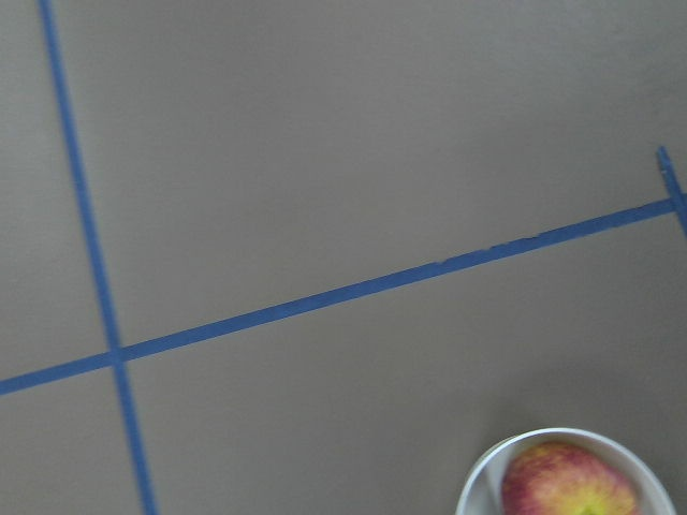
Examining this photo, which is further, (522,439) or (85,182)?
(85,182)

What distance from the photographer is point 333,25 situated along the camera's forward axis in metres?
0.35

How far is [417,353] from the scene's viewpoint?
12.68 inches

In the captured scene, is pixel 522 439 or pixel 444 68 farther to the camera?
pixel 444 68

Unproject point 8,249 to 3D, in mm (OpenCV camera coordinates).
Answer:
(-234, -7, 347)

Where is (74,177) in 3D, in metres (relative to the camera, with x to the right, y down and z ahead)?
(-0.190, -0.058, 0.351)

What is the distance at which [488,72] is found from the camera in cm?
34.2

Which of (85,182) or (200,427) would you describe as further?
(85,182)

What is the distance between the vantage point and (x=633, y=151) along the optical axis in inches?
12.99

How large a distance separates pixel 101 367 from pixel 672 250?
1.256 feet

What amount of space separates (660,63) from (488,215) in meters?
0.16

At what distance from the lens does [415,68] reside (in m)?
0.35

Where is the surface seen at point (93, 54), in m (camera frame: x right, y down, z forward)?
(-0.182, -0.150, 0.361)

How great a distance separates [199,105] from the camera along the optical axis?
1.156 ft

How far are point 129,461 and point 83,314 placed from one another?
102mm

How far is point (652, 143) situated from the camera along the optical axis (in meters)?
0.33

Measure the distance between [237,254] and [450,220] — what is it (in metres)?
0.14

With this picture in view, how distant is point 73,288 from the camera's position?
0.34 meters

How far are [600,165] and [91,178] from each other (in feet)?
1.14

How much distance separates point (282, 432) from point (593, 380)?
0.20m

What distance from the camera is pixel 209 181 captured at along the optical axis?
1.132ft
